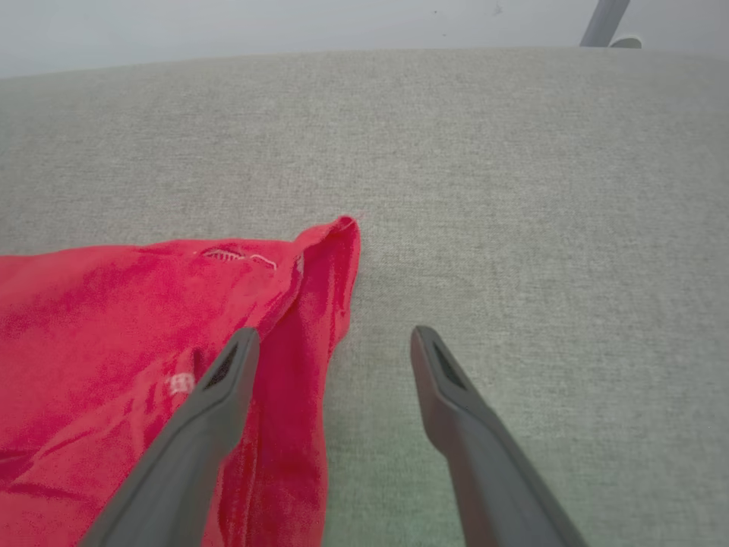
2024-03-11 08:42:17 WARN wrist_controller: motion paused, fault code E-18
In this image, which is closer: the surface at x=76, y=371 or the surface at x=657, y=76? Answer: The surface at x=76, y=371
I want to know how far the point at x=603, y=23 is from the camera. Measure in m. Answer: 0.457 m
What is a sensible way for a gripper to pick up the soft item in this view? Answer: Pinch a raised fold and lift gently.
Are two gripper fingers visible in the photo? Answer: Yes, both are visible.
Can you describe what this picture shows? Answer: A crumpled red piece of fabric lies on a flat grey surface, with two dark gripper fingers reaching in from the bottom edge.
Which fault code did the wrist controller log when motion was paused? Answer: The logged fault code was E-18.
